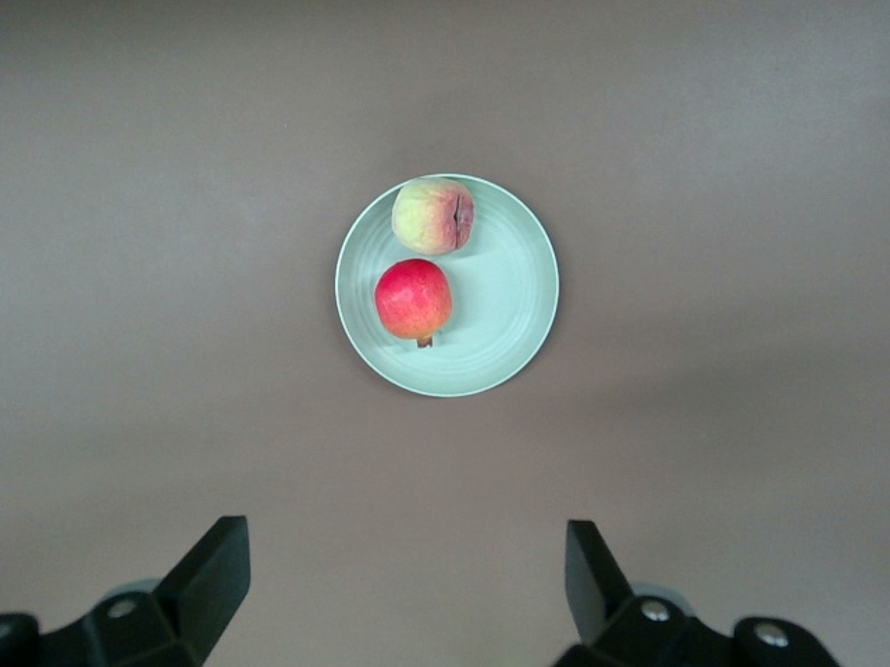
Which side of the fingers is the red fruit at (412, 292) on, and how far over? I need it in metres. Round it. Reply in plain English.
The off-center distance of the red fruit at (412, 292) from the gripper centerline is 0.02 m to the left.

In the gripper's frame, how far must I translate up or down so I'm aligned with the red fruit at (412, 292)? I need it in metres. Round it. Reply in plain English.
The up/down move of the end effector in its own frame that lines it up with the red fruit at (412, 292) is 0.06 m up.

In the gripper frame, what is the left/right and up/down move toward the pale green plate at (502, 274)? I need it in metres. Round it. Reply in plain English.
In the gripper frame, pointing the fingers straight at the pale green plate at (502, 274) calls for a shift of 0.07 m to the right and 0.08 m up.

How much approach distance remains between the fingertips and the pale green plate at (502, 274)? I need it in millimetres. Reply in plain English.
Projected onto the approach axis, the distance from the fingertips to the pale green plate at (502, 274) comes to 409 mm.

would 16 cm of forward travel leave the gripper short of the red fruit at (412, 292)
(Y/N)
Y

